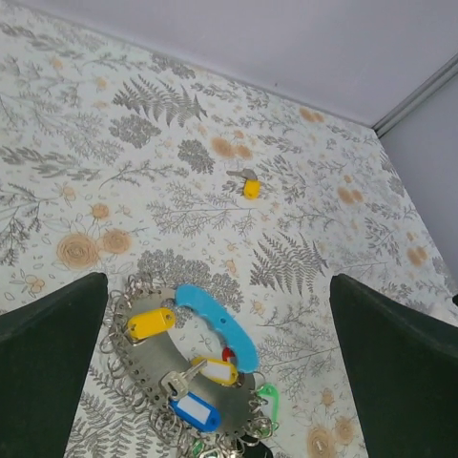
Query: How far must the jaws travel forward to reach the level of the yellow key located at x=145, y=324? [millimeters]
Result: 76 millimeters forward.
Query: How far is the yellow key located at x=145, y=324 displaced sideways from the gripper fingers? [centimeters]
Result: I'd say 7.1 centimeters left.
